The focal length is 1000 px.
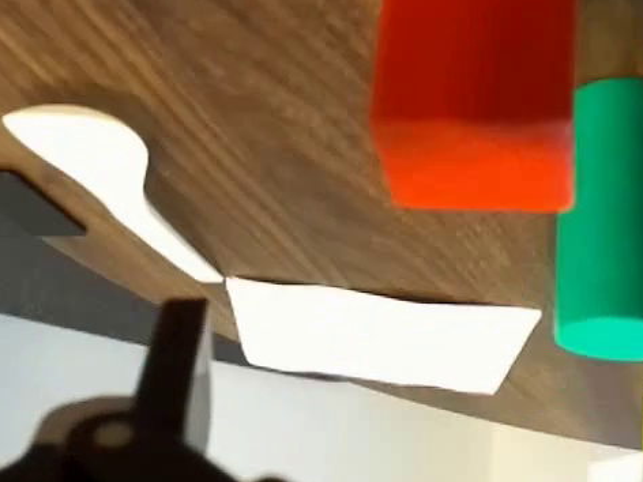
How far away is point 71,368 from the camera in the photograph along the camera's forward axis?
5.128 ft

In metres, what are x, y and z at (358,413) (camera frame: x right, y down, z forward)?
(0.059, 0.275, 1.599)

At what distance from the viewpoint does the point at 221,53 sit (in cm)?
24.7

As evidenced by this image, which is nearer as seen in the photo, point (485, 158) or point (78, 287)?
point (485, 158)

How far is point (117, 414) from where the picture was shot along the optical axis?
117 mm

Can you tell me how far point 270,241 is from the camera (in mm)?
356

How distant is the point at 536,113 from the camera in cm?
14.8

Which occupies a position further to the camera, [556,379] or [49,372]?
[49,372]

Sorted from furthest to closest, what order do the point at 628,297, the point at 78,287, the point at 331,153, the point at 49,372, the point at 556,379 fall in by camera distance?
1. the point at 49,372
2. the point at 78,287
3. the point at 556,379
4. the point at 331,153
5. the point at 628,297

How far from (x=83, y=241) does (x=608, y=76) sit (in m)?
0.22

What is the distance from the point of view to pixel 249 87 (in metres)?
0.26

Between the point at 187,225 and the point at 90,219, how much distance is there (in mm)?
37

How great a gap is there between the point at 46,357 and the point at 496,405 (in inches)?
45.65

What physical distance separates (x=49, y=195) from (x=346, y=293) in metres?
0.12

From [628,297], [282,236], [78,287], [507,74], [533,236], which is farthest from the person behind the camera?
[78,287]

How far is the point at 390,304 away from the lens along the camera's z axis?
0.40 metres

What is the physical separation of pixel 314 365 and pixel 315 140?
0.731ft

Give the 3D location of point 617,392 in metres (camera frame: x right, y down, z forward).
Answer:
(0.140, 0.072, 0.478)

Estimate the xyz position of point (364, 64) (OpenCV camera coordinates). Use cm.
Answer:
(1.0, -4.3, 24.5)

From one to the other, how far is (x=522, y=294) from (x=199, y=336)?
9.85 inches

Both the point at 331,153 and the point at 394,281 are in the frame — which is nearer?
the point at 331,153

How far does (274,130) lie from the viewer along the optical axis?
11.04 inches

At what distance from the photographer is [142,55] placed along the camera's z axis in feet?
0.83
